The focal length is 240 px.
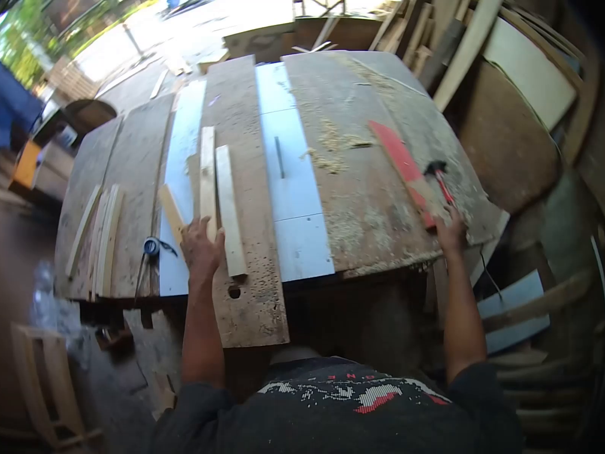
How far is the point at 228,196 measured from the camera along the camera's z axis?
1.991ft

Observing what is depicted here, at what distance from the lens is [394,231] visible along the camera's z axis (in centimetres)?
59.1

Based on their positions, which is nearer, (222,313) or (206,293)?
(206,293)

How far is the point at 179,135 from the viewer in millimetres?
743

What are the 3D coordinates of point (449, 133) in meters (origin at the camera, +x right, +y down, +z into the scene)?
(0.557, -0.346, 0.707)

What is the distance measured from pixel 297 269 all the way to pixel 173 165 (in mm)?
549

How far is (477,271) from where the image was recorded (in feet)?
3.148

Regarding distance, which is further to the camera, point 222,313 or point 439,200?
point 439,200

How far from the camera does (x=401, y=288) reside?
1.245m

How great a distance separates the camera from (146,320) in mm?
949

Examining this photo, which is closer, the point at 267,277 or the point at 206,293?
the point at 206,293

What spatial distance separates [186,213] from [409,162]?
0.682m

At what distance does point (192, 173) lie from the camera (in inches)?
24.91

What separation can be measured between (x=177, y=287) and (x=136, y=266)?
16.6 centimetres

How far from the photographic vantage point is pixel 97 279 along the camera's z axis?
0.522 metres

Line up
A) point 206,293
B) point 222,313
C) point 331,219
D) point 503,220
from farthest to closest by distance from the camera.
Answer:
point 503,220 → point 331,219 → point 222,313 → point 206,293

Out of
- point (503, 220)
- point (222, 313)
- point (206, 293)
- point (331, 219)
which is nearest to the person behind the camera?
point (206, 293)

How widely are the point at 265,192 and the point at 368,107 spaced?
1.605 ft

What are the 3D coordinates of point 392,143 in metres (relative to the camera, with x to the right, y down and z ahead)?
(0.289, -0.262, 0.678)

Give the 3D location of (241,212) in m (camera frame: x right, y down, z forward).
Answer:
(-0.159, -0.038, 0.605)

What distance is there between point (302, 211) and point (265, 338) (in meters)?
0.333

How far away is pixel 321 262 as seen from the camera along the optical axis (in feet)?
1.880

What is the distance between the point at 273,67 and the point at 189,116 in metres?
0.421
